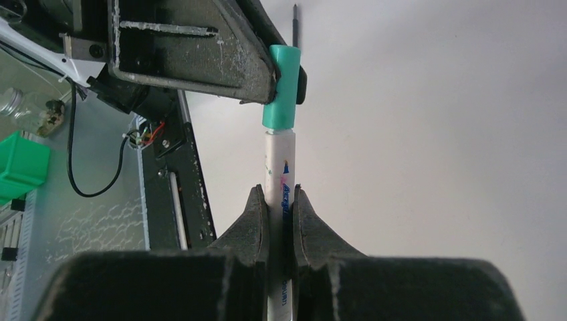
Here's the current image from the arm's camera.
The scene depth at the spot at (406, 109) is 14.0 inches.
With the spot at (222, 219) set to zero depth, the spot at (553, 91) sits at -5.1 inches.
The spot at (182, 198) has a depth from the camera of 18.6 inches.
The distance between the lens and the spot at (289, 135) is 4.3 inches.
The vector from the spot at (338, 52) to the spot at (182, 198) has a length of 13.3 inches.
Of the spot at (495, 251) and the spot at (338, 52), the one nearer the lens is the spot at (495, 251).
